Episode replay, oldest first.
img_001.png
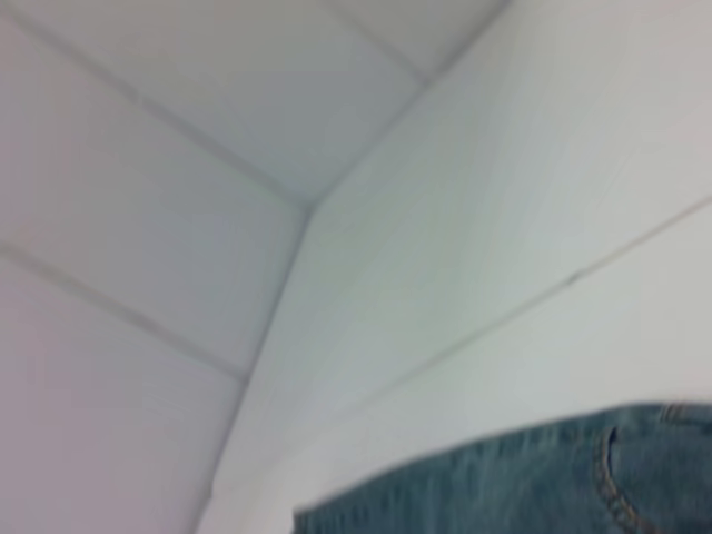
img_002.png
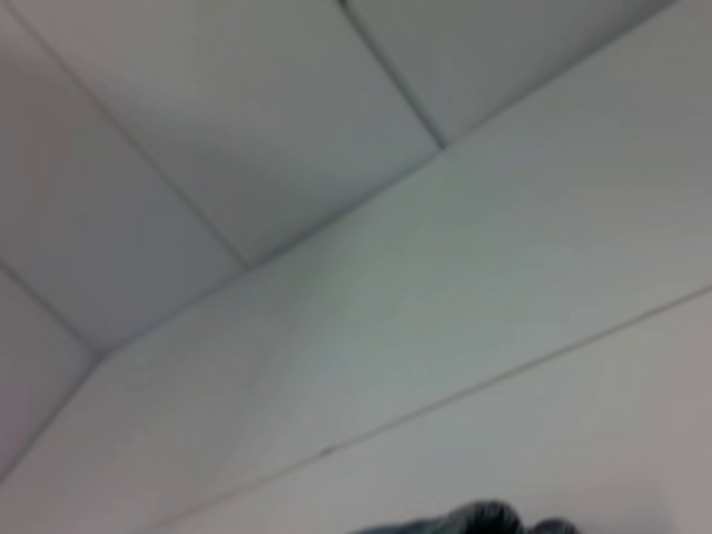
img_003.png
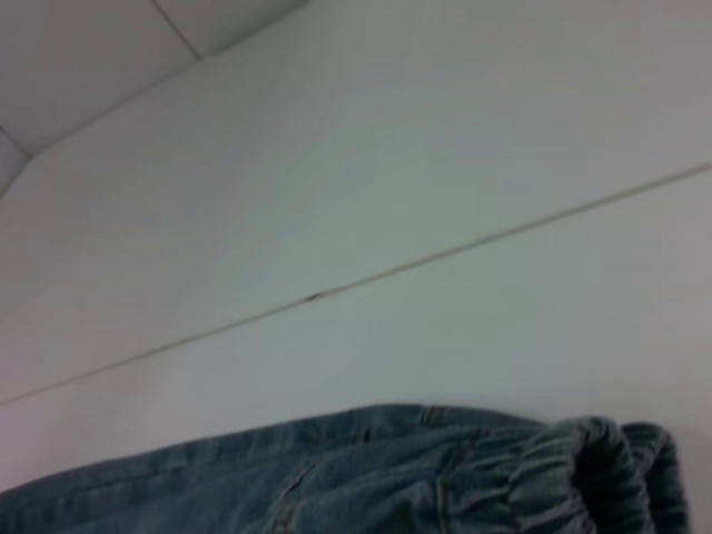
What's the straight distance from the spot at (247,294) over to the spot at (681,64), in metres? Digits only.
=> 0.304
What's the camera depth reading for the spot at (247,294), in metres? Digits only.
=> 0.470
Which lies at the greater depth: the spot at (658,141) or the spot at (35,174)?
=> spot at (35,174)
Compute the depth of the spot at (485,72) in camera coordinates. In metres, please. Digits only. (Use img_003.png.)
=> 0.494
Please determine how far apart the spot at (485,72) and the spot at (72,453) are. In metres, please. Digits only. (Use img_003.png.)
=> 0.394
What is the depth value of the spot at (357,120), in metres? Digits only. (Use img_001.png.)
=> 1.094
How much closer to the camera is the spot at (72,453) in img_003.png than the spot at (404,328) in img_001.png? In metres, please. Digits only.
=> 0.213
